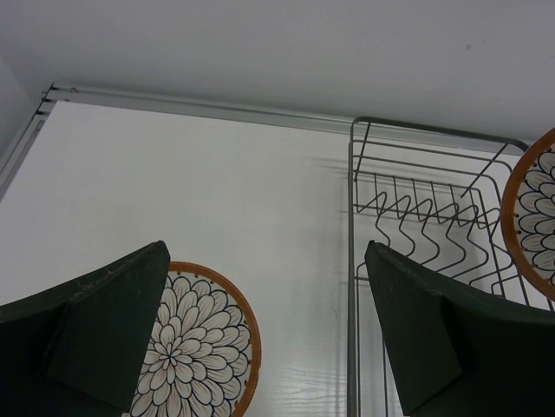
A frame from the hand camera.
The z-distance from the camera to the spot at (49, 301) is 3.3 inches.
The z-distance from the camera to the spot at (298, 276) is 17.4 inches.
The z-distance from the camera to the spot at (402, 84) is 22.8 inches.
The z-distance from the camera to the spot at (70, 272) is 16.3 inches.
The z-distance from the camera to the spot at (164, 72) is 22.6 inches.
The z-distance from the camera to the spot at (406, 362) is 4.0 inches.
